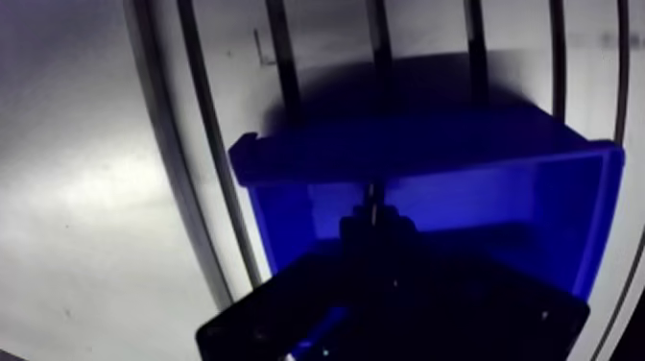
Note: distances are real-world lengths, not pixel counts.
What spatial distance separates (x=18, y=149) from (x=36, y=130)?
34mm

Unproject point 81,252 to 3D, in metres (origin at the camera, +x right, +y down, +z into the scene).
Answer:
(-0.185, 0.055, 0.255)

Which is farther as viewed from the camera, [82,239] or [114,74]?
[82,239]

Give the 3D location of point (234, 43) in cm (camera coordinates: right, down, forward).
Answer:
(-3.9, -7.4, 18.3)

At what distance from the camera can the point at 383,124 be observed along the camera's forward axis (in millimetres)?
173

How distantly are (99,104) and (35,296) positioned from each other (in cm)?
26.3

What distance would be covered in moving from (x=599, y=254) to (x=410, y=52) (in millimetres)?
133

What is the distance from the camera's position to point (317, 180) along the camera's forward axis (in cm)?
12.7

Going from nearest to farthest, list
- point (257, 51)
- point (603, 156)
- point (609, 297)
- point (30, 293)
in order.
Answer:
point (603, 156) → point (257, 51) → point (609, 297) → point (30, 293)

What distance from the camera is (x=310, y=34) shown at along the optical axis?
0.574 feet

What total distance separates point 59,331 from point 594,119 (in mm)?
522

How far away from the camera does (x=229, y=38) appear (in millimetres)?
182

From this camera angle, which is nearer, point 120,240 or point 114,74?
point 114,74

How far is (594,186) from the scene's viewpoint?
0.12 meters

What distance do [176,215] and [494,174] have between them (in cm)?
19.3

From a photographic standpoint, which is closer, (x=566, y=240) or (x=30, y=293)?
(x=566, y=240)

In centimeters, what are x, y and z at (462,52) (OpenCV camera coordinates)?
(7.8, -6.7, 16.7)

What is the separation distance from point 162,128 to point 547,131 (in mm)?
201

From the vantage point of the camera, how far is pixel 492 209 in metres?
0.20

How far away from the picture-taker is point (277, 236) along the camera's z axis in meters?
0.20

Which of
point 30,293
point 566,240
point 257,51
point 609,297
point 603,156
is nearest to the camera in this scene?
point 603,156

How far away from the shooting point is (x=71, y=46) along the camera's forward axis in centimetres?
18.0

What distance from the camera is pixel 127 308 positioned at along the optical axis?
27.6 centimetres
